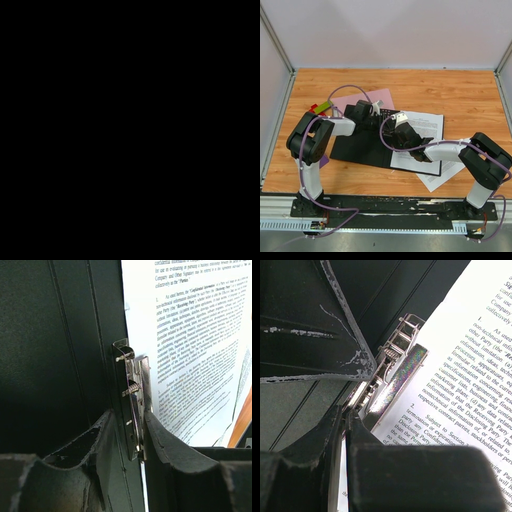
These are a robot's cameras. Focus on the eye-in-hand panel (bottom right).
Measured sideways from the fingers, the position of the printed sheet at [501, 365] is 99mm right.
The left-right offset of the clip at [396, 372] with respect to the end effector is 35mm right.
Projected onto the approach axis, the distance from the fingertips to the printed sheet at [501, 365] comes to 19mm.
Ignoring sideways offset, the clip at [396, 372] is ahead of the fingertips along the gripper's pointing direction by 22mm.
